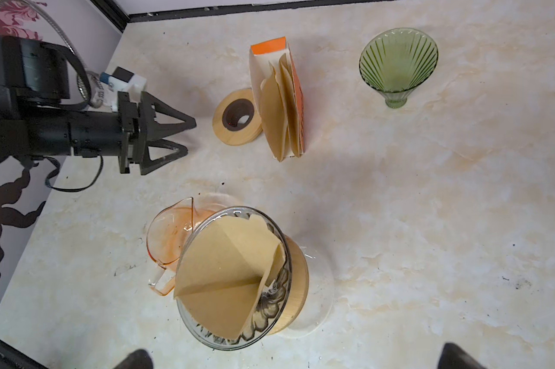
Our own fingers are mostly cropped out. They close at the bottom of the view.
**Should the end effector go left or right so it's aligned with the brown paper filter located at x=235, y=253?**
left

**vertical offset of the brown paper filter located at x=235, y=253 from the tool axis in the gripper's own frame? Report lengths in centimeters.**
8.6 cm down

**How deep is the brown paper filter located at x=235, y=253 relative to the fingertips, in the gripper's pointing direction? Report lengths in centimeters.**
approximately 16.8 cm

